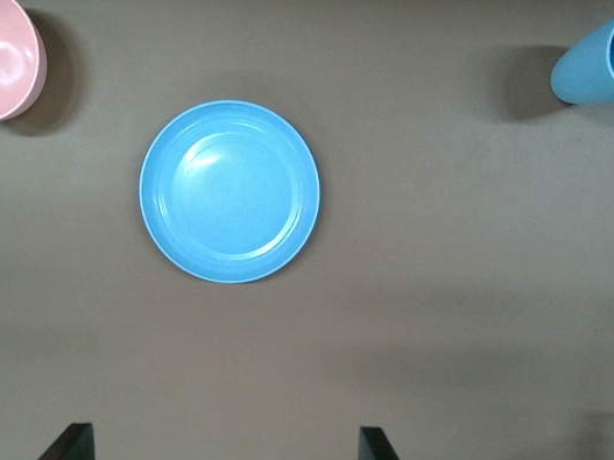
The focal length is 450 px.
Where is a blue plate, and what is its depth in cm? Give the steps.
Location: (230, 189)
Edge pixels: (230, 100), (230, 282)
Size in the image = 282 - 100 = 182 px
Actual size ≈ 20.0 cm
Depth = focal length · actual size / size in the image = 450 · 20.0 / 182 = 49.5 cm
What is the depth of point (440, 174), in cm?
50.6
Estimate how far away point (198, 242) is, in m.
0.524
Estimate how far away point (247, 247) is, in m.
0.523
